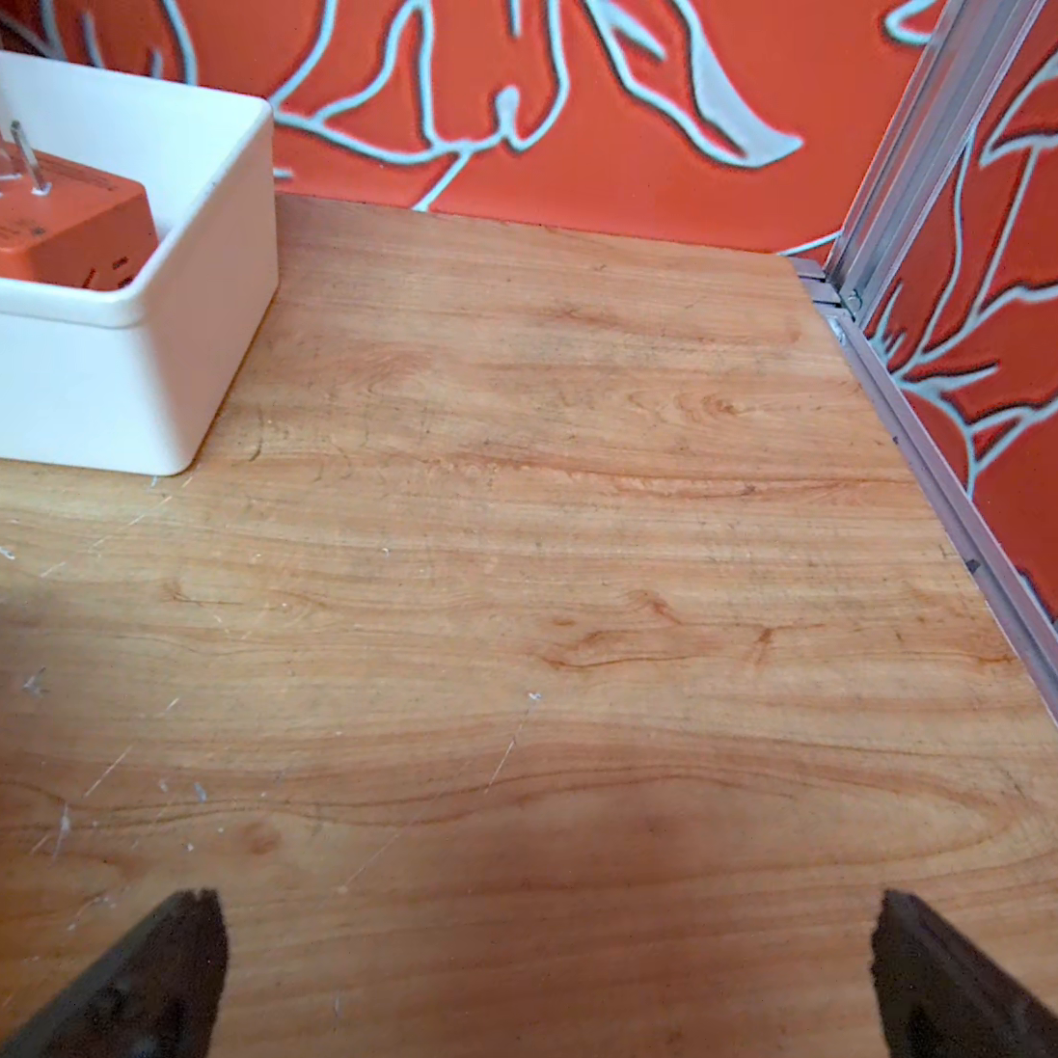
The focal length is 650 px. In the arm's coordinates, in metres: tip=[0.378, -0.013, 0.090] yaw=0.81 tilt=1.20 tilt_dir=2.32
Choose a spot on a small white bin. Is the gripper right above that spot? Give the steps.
Small white bin: at (2, 367)
Spot straight below the gripper: (510, 1032)
Offset right in the picture ≈ -0.167 m
Offset up in the picture ≈ 0.145 m
Picture right, in the arm's axes = (cos(yaw), sin(yaw)) = (cos(0.81), sin(0.81)) = (0.689, 0.724)
Picture up, in the arm's axes = (-sin(yaw), cos(yaw)) = (-0.724, 0.689)
Move = offset right · picture right + offset up · picture up = -0.167 · (0.689, 0.724) + 0.145 · (-0.724, 0.689) = (-0.220, -0.021) m
Goal = tip + move = (0.378, -0.013) + (-0.220, -0.021) = (0.158, -0.034) m
Distance to move = √((-0.220)² + (-0.021)²) = 0.221 m
Lined up (within 0.02 m)? 0.221 ≥ 0.02, so no
